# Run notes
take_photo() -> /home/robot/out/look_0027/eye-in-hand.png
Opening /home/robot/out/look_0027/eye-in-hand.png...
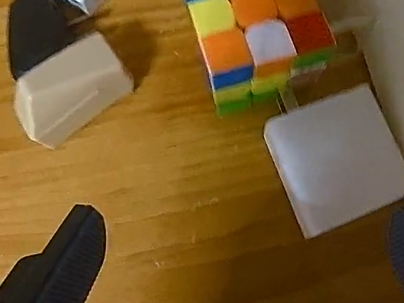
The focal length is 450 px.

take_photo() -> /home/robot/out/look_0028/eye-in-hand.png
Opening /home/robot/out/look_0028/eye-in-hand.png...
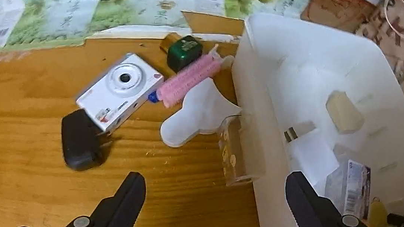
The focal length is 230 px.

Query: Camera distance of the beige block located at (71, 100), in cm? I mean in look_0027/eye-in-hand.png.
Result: 19.9 centimeters
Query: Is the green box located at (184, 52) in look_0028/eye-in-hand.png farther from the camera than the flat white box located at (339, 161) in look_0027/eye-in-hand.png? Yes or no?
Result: yes
